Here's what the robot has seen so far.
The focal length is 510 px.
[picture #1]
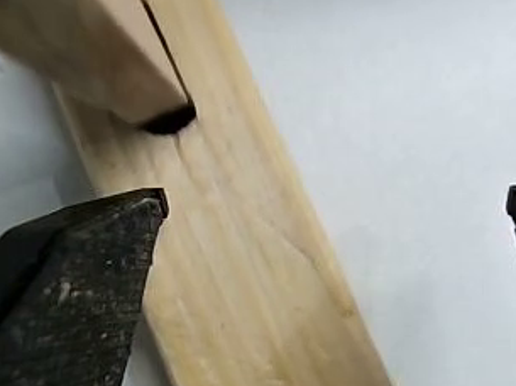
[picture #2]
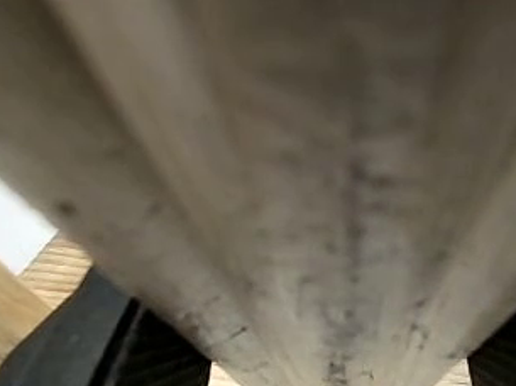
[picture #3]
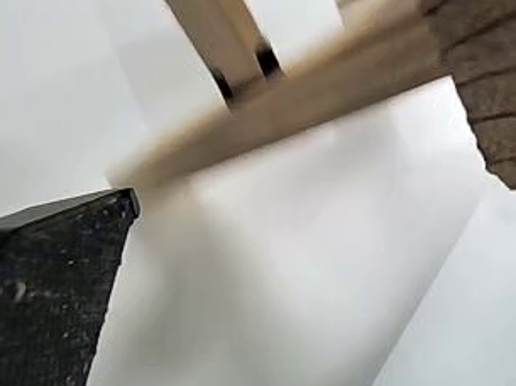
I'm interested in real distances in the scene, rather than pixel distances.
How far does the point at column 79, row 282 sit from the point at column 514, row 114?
7.9 centimeters
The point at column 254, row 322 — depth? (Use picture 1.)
10.5 centimeters
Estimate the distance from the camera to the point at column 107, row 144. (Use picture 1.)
11.1 centimeters
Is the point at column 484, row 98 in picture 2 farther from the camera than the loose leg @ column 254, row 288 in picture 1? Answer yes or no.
No
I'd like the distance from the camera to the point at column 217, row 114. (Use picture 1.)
11.2 centimeters
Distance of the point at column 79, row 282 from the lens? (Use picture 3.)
8.6 centimeters
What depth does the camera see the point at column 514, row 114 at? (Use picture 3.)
8.8 centimeters
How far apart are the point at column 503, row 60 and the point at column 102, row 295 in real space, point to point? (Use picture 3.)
8.0 centimeters
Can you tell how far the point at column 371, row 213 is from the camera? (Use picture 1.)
11.8 centimeters
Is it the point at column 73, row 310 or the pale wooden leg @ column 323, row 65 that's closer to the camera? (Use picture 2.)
The pale wooden leg @ column 323, row 65
